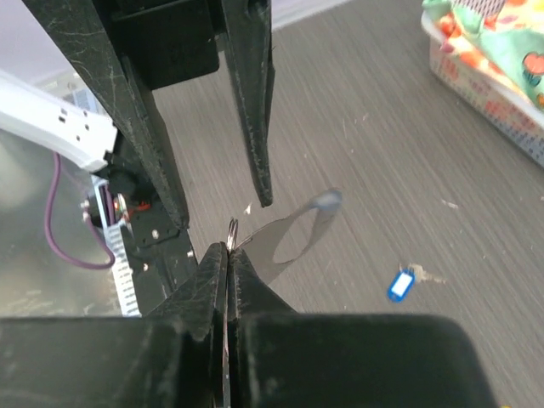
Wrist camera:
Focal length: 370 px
Q: So how far away from us is the spot at column 422, row 144 in this picture? Tell me briefly.
A: About 592 mm from the camera.
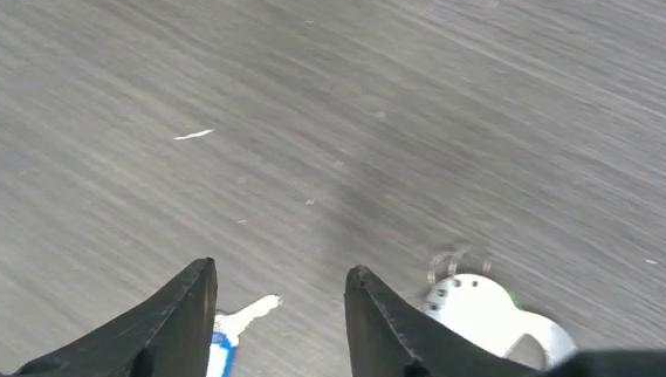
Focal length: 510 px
Q: So how far away from us is the spot at column 342, row 36 in this picture? Tell me briefly.
A: About 293 mm from the camera.
